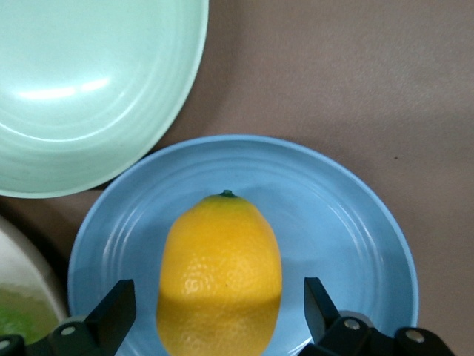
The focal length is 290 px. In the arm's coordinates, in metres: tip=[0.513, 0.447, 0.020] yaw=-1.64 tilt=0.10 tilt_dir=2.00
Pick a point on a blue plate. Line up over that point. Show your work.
Blue plate: at (348, 223)
Spot straight below the gripper: (220, 283)
Offset right in the image ~ 0.074 m
Offset up in the image ~ 0.032 m
Image right, in the arm's axes = (cos(yaw), sin(yaw)) = (cos(-1.64), sin(-1.64)) = (-0.069, -0.998)
Image up, in the arm's axes = (-sin(yaw), cos(yaw)) = (0.998, -0.069)
Move = offset right * image right + offset up * image up = 0.074 * (-0.069, -0.998) + 0.032 * (0.998, -0.069) = (0.027, -0.076) m
Target = tip + move = (0.513, 0.447) + (0.027, -0.076) = (0.540, 0.371) m
Length of the move = sqrt(0.027**2 + (-0.076)**2) = 0.081 m
Lined up to begin with (within 0.02 m)? 0.081 >= 0.02, so no
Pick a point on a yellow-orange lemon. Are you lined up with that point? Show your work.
Yellow-orange lemon: at (221, 268)
Spot straight below the gripper: (220, 283)
Offset right in the image ~ 0.006 m
Offset up in the image ~ 0.026 m
Image right, in the arm's axes = (cos(yaw), sin(yaw)) = (cos(-1.64), sin(-1.64)) = (-0.069, -0.998)
Image up, in the arm's axes = (-sin(yaw), cos(yaw)) = (0.998, -0.069)
Move = offset right * image right + offset up * image up = 0.006 * (-0.069, -0.998) + 0.026 * (0.998, -0.069) = (0.026, -0.008) m
Target = tip + move = (0.513, 0.447) + (0.026, -0.008) = (0.539, 0.439) m
Length of the move = sqrt(0.026**2 + (-0.008)**2) = 0.027 m
Lined up (within 0.02 m)? 0.027 >= 0.02, so no
